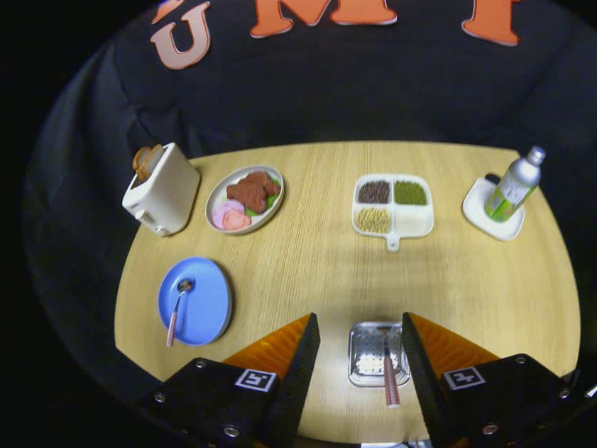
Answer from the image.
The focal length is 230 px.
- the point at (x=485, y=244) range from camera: 31 cm
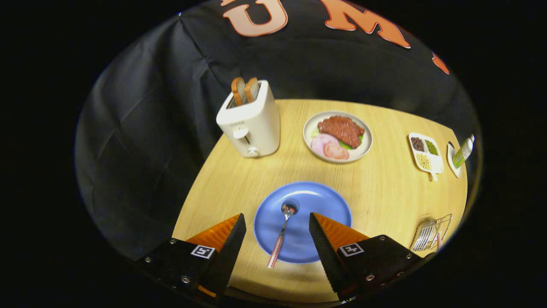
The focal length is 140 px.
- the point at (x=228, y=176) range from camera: 40 cm
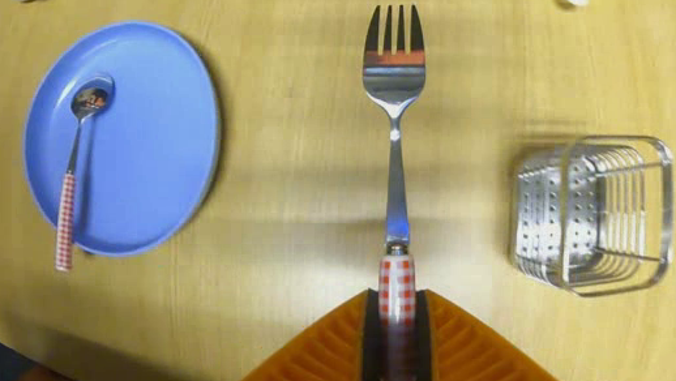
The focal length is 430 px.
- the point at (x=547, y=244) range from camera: 27 cm
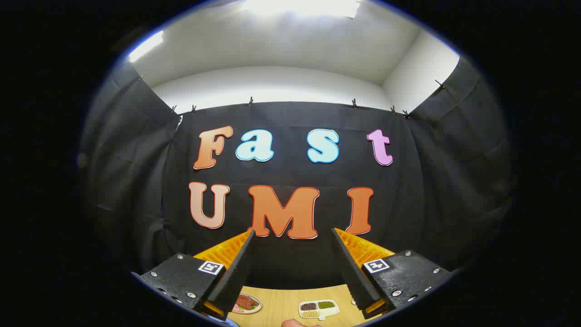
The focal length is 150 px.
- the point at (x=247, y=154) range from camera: 82 cm
